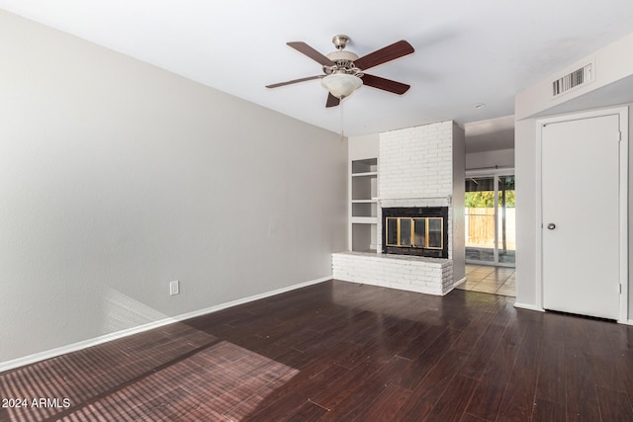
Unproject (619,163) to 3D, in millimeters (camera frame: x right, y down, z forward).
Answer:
(3112, -487, 3223)

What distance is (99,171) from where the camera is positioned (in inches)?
107

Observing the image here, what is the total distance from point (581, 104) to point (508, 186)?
3.85m

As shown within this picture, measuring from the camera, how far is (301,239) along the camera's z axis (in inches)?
190

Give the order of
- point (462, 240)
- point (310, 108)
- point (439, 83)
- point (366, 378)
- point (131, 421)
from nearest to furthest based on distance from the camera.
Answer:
point (131, 421) < point (366, 378) < point (439, 83) < point (310, 108) < point (462, 240)

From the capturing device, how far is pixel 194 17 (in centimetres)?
229

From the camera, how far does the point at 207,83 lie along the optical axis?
3.48 metres

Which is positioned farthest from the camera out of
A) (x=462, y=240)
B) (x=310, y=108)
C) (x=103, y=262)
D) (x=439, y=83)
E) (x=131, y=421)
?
(x=462, y=240)

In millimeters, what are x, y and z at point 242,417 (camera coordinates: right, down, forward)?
(-411, 1153, 1751)

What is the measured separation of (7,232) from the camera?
89.4 inches

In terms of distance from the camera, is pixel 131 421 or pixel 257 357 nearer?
pixel 131 421

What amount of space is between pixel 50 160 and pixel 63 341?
4.75 ft

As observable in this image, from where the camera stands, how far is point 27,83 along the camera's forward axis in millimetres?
2357

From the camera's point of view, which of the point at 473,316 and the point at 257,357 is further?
the point at 473,316

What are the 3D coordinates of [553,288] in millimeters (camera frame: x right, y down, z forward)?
(2717, 885, 3602)

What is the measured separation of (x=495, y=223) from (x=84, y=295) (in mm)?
7128

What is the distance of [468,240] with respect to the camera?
723 cm

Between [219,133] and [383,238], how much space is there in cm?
321

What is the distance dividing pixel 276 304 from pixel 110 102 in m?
2.75

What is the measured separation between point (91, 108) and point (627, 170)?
5.13m

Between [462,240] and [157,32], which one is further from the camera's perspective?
[462,240]

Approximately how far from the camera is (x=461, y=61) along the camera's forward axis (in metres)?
2.94

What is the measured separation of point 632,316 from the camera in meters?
3.20
